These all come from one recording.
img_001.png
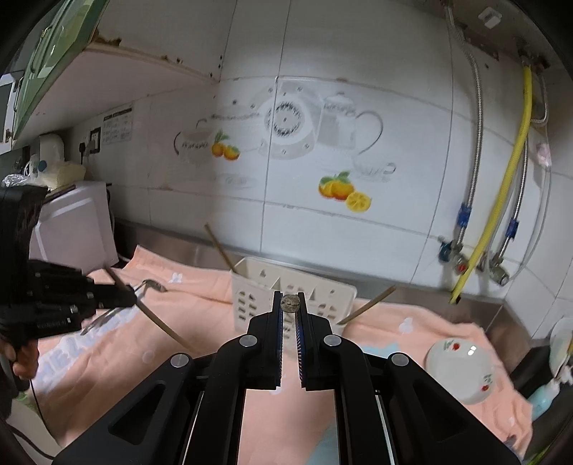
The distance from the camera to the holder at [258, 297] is thirty-three centimetres.
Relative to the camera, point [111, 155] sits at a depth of forty-seven centimetres.
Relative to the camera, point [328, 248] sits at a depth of forty-three centimetres.
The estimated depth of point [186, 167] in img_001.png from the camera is forty-three centimetres.
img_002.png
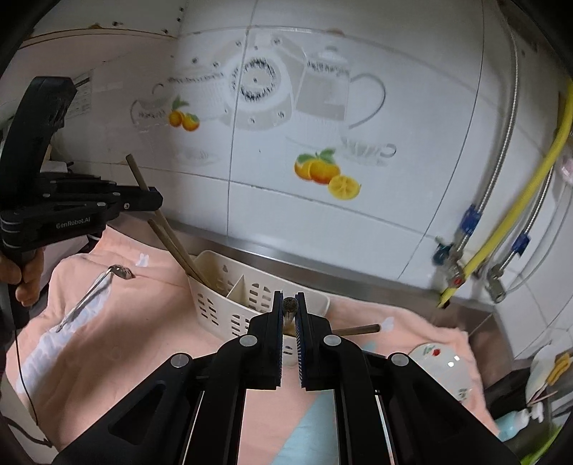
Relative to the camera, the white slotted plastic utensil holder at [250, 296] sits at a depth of thirty-four centimetres.
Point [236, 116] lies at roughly twenty-seven centimetres from the camera.
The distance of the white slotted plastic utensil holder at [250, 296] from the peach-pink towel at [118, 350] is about twenty-seven centimetres.
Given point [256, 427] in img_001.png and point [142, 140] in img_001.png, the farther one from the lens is point [142, 140] in img_001.png.
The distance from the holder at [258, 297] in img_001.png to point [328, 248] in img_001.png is eighteen centimetres.
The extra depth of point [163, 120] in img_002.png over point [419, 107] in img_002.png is eight centimetres.
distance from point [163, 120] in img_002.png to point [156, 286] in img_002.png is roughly thirty-two centimetres
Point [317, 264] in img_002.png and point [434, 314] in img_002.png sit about twenty-eight centimetres from each other.
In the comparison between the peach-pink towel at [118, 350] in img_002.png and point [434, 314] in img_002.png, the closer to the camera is the peach-pink towel at [118, 350] in img_002.png.
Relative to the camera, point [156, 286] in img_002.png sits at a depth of forty centimetres.
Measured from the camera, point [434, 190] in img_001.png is thirty-three centimetres away.
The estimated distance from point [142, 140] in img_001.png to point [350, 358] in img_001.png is sixty-one centimetres.
